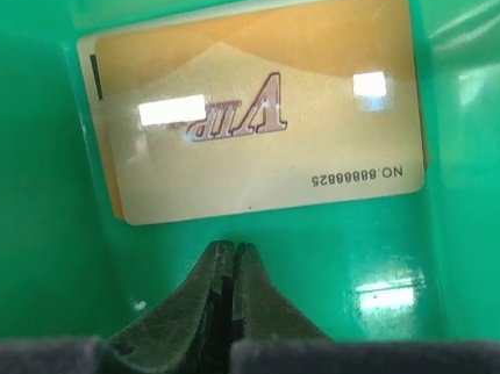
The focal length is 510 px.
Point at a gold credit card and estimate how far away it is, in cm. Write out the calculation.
Position in the image: (252, 94)
Edges: (98, 137), (416, 80)
Size in pixels = sqrt((416 - 98)**2 + (137 - 80)**2) = 323 px
Physical size ~ 8.9 cm
Distance = focal length * physical size / size in pixels = 510 * 8.9 / 323 = 14.1 cm
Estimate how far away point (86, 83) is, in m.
0.142
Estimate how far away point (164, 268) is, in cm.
15.2
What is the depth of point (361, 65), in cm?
13.4
